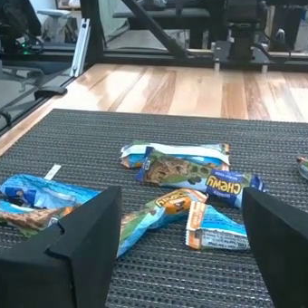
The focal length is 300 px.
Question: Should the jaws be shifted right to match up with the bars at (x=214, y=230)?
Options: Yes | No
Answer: Yes

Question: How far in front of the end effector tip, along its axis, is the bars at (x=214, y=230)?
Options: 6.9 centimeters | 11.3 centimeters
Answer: 11.3 centimeters

